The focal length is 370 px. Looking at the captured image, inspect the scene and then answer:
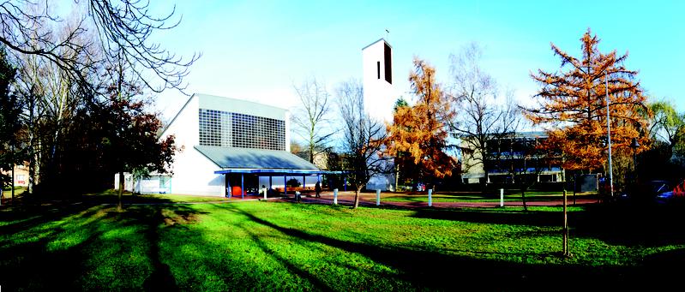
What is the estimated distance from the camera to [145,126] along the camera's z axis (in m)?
16.2

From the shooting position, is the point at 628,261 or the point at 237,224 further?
the point at 237,224

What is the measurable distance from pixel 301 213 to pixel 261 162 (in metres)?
19.9

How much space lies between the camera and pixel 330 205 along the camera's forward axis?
22.9 m

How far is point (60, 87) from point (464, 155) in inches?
1316

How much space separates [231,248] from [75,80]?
5.37 meters

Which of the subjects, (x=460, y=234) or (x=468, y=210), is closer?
(x=460, y=234)

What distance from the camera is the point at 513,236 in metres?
11.3

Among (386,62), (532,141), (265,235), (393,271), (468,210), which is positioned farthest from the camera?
(386,62)

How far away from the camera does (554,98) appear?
2736 cm

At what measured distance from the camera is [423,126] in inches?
1362

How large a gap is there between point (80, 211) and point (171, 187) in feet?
72.7

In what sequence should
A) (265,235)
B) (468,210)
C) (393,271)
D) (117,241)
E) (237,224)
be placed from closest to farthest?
(393,271), (117,241), (265,235), (237,224), (468,210)

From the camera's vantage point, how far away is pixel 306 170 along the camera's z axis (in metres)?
39.3

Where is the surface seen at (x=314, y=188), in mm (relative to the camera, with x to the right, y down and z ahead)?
(-3345, 5068, 43406)

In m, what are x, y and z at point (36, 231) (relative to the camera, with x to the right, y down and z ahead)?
(-8.99, 2.52, 10.78)

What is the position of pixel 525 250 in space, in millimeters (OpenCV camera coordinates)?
(4554, 2608, 9156)

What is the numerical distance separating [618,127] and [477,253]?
78.6 feet

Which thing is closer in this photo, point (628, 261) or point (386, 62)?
point (628, 261)

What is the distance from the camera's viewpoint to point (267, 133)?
4256cm

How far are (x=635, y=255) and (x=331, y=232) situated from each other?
8.11 metres

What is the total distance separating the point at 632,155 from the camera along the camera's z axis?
2977 cm

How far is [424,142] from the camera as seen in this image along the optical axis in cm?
3444
